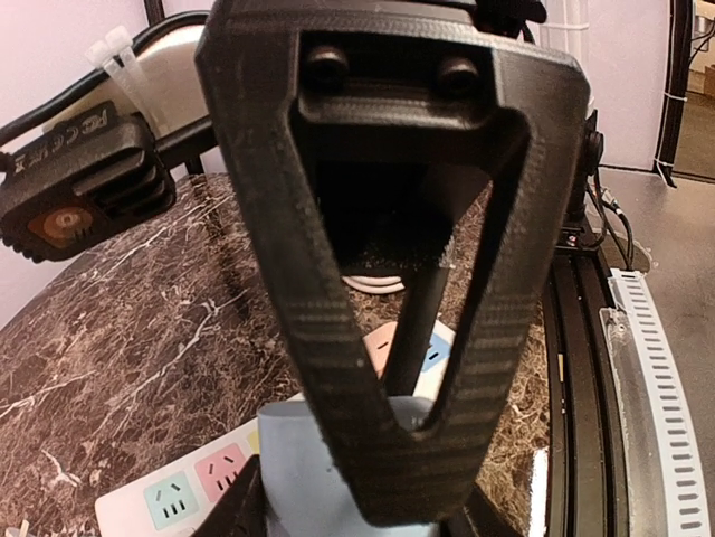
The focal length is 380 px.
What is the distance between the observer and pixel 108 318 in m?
0.408

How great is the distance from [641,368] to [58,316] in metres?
0.673

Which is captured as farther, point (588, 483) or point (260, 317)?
point (260, 317)

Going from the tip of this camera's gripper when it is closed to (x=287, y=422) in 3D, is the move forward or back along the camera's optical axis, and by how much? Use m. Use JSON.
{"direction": "back", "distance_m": 0.017}

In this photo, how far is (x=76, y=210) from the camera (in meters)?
0.088

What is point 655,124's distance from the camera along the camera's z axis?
19.83 inches

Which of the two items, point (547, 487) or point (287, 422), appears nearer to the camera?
point (287, 422)

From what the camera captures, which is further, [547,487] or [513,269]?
[547,487]

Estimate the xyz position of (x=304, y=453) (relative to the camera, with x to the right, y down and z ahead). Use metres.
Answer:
(-0.009, 0.038, 0.073)

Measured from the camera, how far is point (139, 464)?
24.7 cm

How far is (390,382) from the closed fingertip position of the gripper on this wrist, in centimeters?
3.0

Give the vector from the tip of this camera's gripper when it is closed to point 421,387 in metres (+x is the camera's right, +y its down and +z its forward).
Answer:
(0.047, 0.026, 0.159)

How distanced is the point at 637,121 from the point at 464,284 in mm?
510

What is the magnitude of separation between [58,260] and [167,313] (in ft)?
1.068

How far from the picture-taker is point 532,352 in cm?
29.4

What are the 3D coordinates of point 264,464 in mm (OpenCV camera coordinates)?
(-18, 43, 75)

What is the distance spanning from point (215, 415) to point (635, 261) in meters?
0.468

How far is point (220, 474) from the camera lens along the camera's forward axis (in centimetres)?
21.2

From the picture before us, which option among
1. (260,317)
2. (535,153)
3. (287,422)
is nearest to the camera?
(535,153)

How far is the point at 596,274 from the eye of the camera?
1.170 feet

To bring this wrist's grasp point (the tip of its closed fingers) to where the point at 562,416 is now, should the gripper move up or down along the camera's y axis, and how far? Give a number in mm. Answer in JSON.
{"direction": "down", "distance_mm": 55}

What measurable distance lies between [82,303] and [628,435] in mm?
623

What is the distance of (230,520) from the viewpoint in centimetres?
6.0

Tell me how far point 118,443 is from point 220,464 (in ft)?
0.407

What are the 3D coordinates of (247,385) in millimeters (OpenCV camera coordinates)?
(-86, 98, 309)

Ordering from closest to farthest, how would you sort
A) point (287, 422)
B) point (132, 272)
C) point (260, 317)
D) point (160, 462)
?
1. point (287, 422)
2. point (160, 462)
3. point (260, 317)
4. point (132, 272)

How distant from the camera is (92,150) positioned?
7.9 cm
